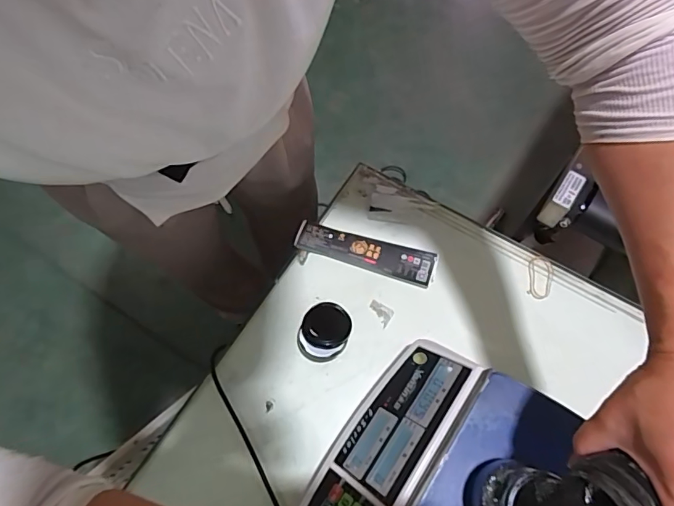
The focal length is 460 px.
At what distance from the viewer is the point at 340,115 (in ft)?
4.84

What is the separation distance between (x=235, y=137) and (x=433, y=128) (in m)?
1.24

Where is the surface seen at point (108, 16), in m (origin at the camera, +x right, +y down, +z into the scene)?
(-0.095, -0.099, 0.197)

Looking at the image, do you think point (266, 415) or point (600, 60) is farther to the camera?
point (266, 415)

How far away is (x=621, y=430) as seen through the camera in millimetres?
272

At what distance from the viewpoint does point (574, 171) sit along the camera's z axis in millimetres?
544

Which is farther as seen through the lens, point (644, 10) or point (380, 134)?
point (380, 134)

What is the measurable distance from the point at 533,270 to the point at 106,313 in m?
1.08

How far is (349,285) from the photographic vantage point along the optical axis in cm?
59.5

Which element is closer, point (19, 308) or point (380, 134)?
point (19, 308)

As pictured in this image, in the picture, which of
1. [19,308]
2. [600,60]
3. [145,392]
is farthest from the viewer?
[19,308]

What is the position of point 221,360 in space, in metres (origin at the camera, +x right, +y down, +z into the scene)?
(-0.138, 0.129, 0.557)

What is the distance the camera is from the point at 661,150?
24.2 cm

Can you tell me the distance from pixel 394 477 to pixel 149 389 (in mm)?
820

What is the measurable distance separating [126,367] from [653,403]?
1.11 meters

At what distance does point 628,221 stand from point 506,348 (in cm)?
31.6

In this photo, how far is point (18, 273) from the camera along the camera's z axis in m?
1.27

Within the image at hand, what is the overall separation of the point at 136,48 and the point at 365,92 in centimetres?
138.7

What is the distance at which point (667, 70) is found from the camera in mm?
227

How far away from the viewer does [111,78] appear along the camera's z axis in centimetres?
23.9

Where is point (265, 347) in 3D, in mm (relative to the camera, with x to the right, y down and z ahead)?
(-88, 117, 573)

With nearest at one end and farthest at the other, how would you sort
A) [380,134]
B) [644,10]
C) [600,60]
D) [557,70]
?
[644,10] < [600,60] < [557,70] < [380,134]

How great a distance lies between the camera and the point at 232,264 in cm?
108.8
